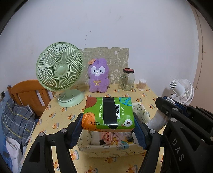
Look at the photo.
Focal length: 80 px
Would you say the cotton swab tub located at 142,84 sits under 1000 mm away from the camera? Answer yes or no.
Yes.
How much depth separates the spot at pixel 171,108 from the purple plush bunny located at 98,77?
About 405 mm.
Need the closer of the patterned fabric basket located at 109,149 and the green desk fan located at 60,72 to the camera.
The patterned fabric basket.
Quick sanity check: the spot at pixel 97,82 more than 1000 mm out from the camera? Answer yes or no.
No.
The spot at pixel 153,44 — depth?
About 489 mm.
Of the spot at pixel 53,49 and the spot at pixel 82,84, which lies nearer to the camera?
The spot at pixel 53,49.
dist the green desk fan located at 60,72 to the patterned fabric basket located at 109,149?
About 300 mm.
